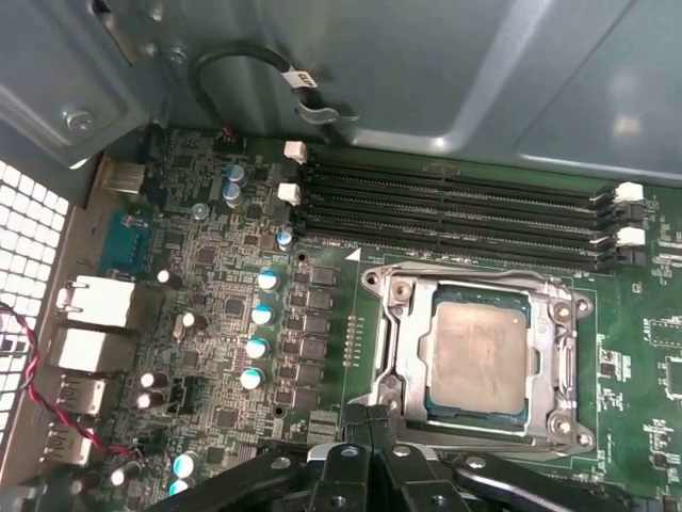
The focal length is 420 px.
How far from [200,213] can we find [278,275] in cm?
4.6

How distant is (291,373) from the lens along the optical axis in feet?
0.58

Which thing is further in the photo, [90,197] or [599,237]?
[599,237]

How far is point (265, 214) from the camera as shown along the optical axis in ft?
0.63

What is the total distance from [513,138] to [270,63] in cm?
10.5

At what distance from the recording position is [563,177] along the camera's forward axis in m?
0.20

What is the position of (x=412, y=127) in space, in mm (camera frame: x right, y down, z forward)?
(34, -60, 190)

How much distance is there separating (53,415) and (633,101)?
0.24 metres

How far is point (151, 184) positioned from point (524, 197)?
0.551ft

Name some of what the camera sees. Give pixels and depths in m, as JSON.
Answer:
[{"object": "closed cpu cover", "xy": [559, 368], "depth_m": 0.174}]

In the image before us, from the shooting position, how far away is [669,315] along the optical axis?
185 mm

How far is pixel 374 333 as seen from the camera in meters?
0.18

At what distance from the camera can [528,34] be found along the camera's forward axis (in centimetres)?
12.8

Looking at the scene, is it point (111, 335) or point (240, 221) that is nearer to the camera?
point (111, 335)

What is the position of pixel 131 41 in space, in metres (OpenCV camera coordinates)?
(-0.065, -0.069, 0.131)

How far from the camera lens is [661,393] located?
0.18 meters

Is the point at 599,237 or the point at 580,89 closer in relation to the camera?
the point at 580,89

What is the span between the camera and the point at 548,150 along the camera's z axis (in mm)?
187
